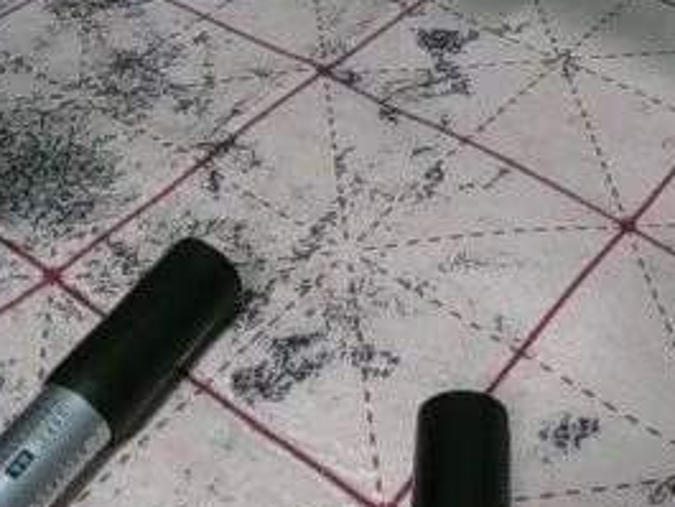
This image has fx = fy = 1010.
How far does the camera sit from pixel [202, 380]?
a) 8.7 in
b) 17.3 in
-> a
Tell me which of pixel [462, 271] and pixel [403, 492] sits nearer to the lens.
a) pixel [462, 271]
b) pixel [403, 492]
-> b
how far away is pixel [653, 240] from the camera in this shot
a) 9.6 in
b) 4.8 in
-> a
Range to pixel [485, 342]?
a) 34.9 in
b) 8.8 in
c) 22.1 in
d) 14.0 in
-> b
Calculate the distance from pixel [485, 342] to pixel [462, 271].
a) 0.9 in
b) 5.9 in
c) 1.6 in
d) 3.1 in
-> a
